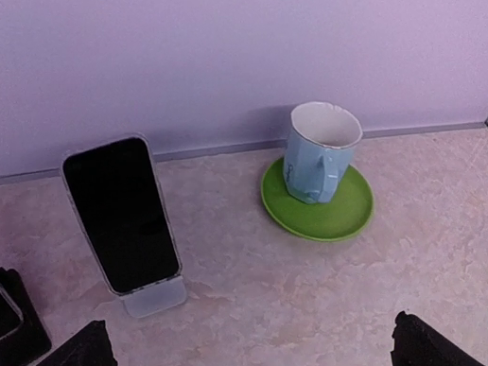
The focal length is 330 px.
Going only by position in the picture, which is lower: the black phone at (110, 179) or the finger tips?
the finger tips
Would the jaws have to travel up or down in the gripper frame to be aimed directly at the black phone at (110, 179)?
down
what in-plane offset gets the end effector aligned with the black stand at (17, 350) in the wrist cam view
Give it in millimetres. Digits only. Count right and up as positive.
[-240, -187]
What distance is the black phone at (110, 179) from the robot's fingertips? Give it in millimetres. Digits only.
194
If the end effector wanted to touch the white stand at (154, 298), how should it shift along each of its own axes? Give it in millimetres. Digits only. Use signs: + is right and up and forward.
[-97, -167, 170]
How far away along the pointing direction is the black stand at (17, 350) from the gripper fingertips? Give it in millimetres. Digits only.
87
